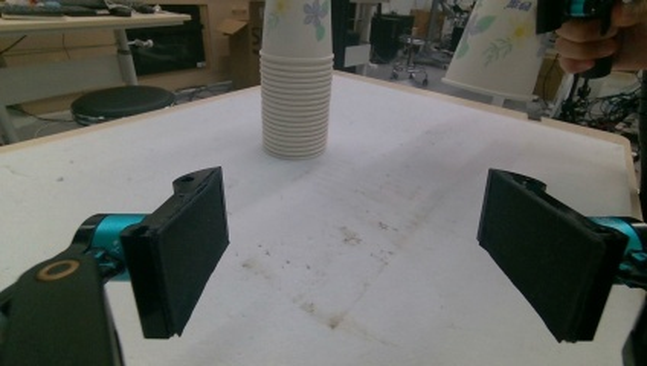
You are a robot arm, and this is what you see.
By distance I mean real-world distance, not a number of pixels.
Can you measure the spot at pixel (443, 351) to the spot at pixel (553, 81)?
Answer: 342.3 centimeters
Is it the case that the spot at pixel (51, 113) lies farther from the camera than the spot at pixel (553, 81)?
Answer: No
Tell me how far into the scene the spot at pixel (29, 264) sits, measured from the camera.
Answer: 20.6 centimeters
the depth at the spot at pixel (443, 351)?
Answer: 17.2 centimeters
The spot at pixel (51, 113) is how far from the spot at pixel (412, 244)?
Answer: 237.4 centimeters
